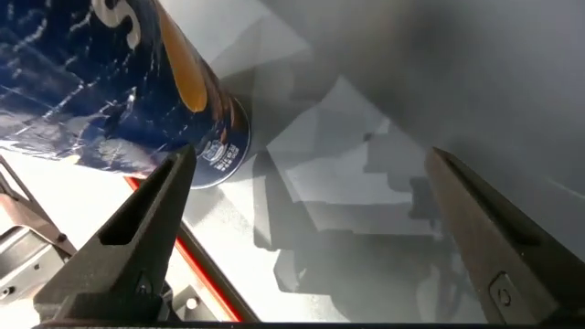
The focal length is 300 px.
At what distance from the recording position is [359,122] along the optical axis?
0.657 feet

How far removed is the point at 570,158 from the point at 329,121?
14.9 centimetres

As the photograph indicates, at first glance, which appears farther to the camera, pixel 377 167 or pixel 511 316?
pixel 377 167

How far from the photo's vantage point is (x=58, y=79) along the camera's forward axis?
0.069 meters

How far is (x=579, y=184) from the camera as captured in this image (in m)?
0.179

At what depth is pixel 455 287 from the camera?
0.567 feet

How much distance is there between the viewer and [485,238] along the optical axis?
0.086 meters

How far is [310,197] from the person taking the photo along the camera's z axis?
19.3cm

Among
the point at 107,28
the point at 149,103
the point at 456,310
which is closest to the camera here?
the point at 107,28

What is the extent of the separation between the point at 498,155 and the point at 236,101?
6.61 inches

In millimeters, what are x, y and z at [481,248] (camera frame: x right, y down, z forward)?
(57, 25, 88)

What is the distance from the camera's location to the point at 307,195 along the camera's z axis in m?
0.194

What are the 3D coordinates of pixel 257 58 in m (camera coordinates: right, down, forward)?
(-0.023, -0.075, 0.218)

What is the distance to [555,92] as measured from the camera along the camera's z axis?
0.192 metres

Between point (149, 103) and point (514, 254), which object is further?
point (149, 103)

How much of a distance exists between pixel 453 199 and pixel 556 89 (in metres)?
0.158

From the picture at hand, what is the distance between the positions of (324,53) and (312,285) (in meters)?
0.156

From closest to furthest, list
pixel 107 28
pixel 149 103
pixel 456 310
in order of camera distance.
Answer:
pixel 107 28 < pixel 149 103 < pixel 456 310

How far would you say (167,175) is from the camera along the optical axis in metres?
0.104

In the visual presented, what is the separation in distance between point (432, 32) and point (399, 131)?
0.077 metres

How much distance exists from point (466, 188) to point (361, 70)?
0.436 ft

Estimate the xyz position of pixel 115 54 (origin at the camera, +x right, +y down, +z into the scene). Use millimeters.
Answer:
(-45, -28, 78)

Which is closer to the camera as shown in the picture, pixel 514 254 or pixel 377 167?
pixel 514 254
